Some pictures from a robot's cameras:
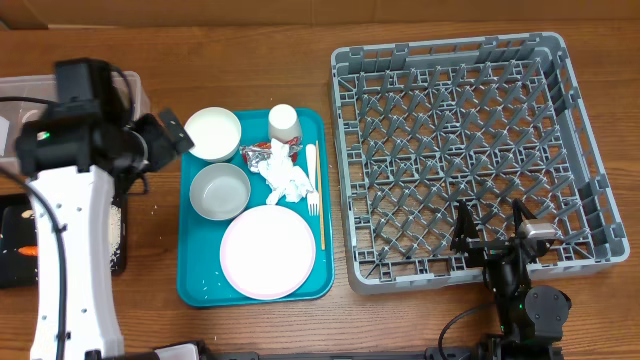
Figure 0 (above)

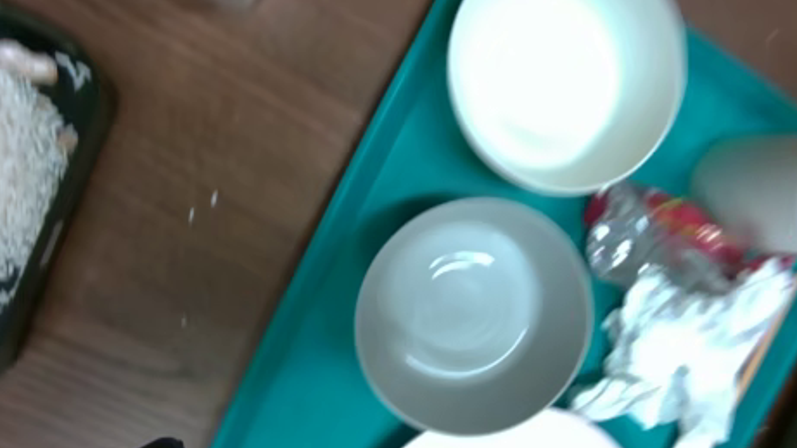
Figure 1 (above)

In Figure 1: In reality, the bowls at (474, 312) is 0.12m wide.
